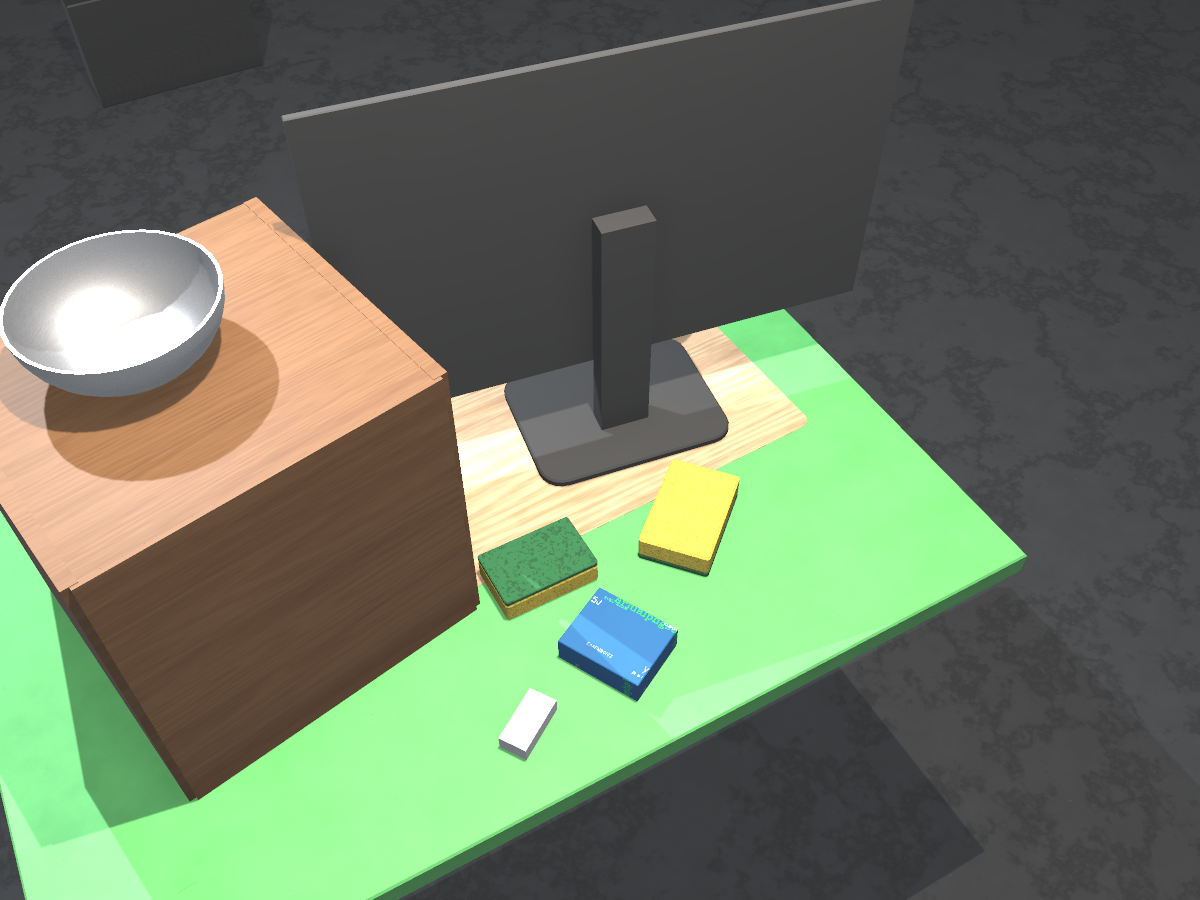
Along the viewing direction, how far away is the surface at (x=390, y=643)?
About 1.064 meters from the camera.

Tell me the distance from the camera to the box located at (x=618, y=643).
Its depth is about 1.074 meters.

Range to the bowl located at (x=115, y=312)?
I'd estimate 0.930 meters.

